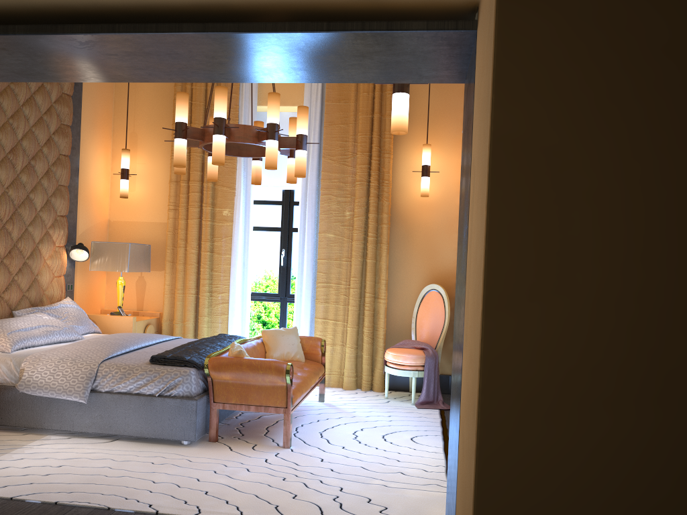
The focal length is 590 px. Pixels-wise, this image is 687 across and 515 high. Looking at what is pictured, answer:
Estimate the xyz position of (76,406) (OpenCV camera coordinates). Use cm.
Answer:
(-186, 95, 414)

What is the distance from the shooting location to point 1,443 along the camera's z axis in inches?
155

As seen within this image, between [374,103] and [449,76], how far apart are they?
374cm

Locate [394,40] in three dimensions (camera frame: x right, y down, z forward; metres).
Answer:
(0.18, -0.83, 2.16)

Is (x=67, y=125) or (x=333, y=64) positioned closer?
(x=333, y=64)

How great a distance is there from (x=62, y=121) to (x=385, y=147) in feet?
10.4

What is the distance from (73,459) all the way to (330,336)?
119 inches

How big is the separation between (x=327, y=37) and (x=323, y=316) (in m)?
4.33

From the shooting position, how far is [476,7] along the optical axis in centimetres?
206

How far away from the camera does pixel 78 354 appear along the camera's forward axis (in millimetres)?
4316

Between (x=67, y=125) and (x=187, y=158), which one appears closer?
(x=67, y=125)

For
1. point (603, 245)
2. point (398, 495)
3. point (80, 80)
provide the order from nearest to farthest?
point (603, 245), point (80, 80), point (398, 495)

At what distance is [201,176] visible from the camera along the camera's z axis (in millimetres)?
6415

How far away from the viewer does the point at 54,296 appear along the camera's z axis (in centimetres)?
565

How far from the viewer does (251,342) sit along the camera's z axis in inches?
200

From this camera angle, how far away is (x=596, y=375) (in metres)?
1.46

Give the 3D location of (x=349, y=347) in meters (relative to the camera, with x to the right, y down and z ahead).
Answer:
(0.06, 0.80, 6.15)

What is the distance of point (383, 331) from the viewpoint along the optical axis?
613 cm

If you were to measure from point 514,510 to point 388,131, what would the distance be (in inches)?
200

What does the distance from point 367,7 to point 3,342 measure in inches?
149

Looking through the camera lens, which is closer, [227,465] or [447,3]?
[447,3]

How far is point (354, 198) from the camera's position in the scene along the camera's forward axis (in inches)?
245

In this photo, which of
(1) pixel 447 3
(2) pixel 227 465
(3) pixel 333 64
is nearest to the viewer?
(1) pixel 447 3
